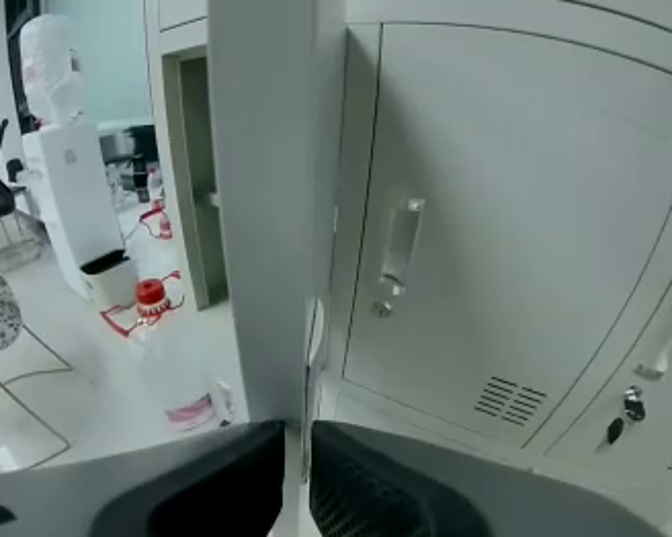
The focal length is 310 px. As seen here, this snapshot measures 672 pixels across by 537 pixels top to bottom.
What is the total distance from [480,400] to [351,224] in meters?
0.255

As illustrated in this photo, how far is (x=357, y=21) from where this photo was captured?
0.737ft

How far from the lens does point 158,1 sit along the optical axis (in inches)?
11.07

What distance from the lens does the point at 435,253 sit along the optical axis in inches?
11.41

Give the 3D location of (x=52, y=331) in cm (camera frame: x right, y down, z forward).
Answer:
(-129.1, 28.8, 106.5)

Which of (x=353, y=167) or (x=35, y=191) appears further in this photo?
(x=35, y=191)

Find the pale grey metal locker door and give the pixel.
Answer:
(265, 68)

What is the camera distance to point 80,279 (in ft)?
3.857

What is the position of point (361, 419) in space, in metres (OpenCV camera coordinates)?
(0.043, 0.233, 0.452)

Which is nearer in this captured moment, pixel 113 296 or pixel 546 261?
pixel 546 261

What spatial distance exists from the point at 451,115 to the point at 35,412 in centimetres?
138.7

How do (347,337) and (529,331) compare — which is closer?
(529,331)

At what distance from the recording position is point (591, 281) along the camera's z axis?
0.767 feet

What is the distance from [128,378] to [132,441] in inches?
10.65

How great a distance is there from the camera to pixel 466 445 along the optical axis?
379 millimetres

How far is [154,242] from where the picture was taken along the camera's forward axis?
910mm

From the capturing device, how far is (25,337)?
994 mm

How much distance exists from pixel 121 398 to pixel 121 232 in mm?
855
